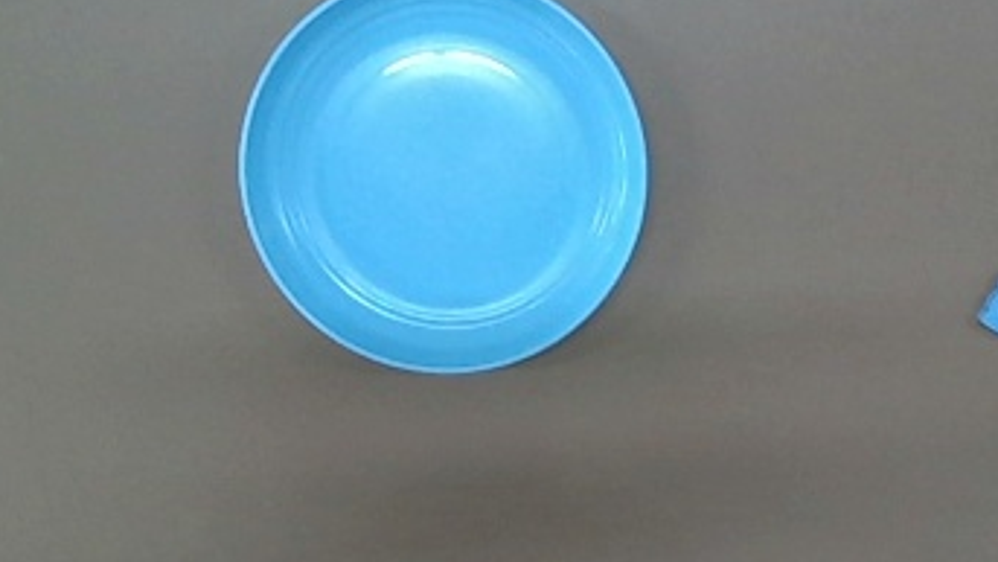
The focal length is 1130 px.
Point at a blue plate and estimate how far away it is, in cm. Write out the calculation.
Pixel: (446, 173)
Endpoints: (240, 171), (647, 171)
Size in pixels = 647 - 240 = 407 px
True size ≈ 19.7 cm
Distance from the camera = focal length × true size / size in pixels = 1130 × 19.7 / 407 = 54.7 cm
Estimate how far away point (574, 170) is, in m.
0.57
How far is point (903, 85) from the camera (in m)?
0.57
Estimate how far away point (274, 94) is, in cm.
54.3
